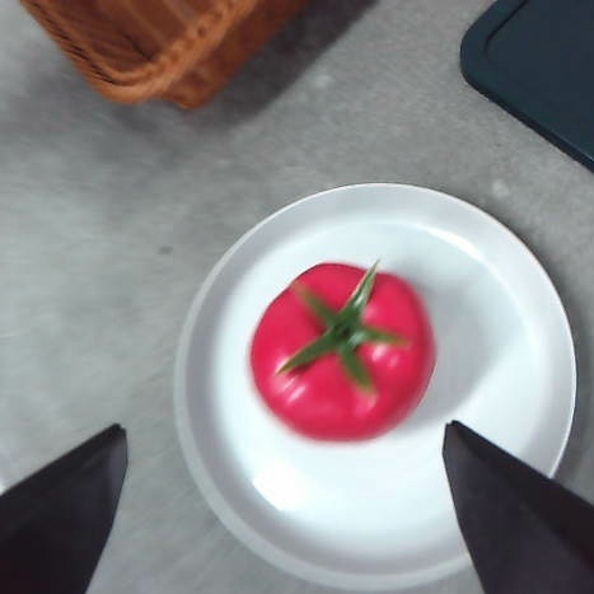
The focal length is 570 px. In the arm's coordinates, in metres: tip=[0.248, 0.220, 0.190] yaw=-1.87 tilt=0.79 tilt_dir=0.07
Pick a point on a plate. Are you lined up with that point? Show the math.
Plate: pixel (352, 515)
Going straight down, the gripper lands at: (401, 481)
Error right in the picture ~ -0.024 m
Error up in the picture ~ -0.015 m
Picture right, in the arm's axes = (cos(yaw), sin(yaw)) = (cos(-1.87), sin(-1.87)) = (-0.295, -0.956)
Picture up, in the arm's axes = (-sin(yaw), cos(yaw)) = (0.956, -0.295)
Move = error right * picture right + error up * picture up = -0.024 * (-0.295, -0.956) + (-0.015) * (0.956, -0.295) = (-0.007, 0.027) m
New position = tip + move = (0.248, 0.220) + (-0.007, 0.027) = (0.241, 0.247) m
Distance to move = sqrt((-0.007)**2 + 0.027**2) = 0.028 m
Lined up (within 0.02 m)? 0.028 >= 0.02, so no
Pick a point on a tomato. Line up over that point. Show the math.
Tomato: pixel (344, 349)
Going straight down, the gripper lands at: (401, 481)
Error right in the picture ~ -0.011 m
Error up in the picture ~ 0.049 m
Picture right, in the arm's axes = (cos(yaw), sin(yaw)) = (cos(-1.87), sin(-1.87)) = (-0.295, -0.956)
Picture up, in the arm's axes = (-sin(yaw), cos(yaw)) = (0.956, -0.295)
Move = error right * picture right + error up * picture up = -0.011 * (-0.295, -0.956) + 0.049 * (0.956, -0.295) = (0.050, -0.004) m
New position = tip + move = (0.248, 0.220) + (0.050, -0.004) = (0.298, 0.216) m
Distance to move = sqrt(0.050**2 + (-0.004)**2) = 0.050 m
Lined up before moving (within 0.02 m)? 0.050 >= 0.02, so no
